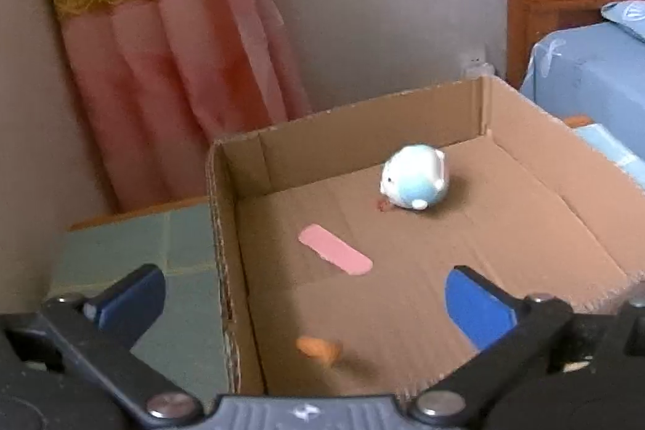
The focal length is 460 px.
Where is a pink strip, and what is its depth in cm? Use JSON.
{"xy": [336, 252], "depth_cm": 31.6}
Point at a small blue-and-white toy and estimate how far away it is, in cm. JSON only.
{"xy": [415, 174], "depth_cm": 31.8}
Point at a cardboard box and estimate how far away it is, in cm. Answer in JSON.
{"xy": [538, 210], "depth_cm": 31.7}
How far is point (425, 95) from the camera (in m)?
0.39
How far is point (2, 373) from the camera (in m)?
0.06
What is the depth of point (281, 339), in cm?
26.1
